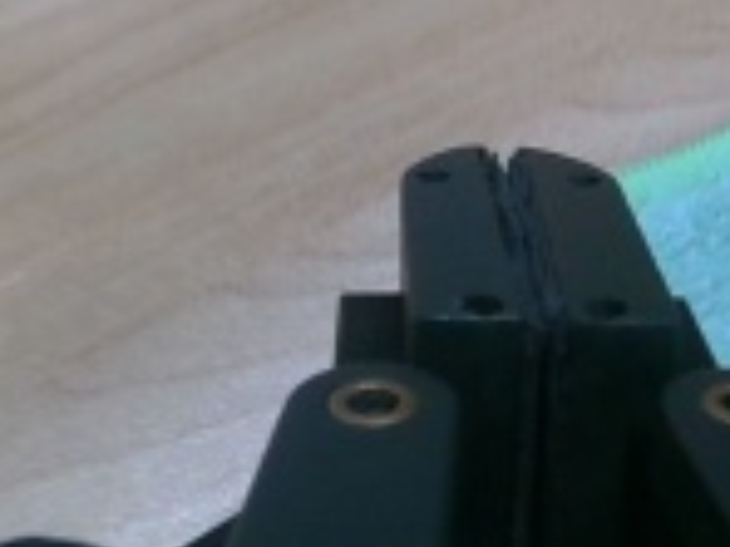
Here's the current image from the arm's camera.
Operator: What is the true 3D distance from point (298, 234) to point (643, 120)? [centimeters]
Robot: Roughly 6.1 centimeters.
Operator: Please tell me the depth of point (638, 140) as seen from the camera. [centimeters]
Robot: About 17.5 centimeters from the camera.
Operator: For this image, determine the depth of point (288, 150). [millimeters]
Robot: The depth is 169 millimeters.
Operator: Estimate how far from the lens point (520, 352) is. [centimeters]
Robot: Estimated at 8.7 centimeters.
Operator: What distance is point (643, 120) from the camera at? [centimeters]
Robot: 17.6 centimeters from the camera.
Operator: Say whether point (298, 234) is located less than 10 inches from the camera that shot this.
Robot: yes
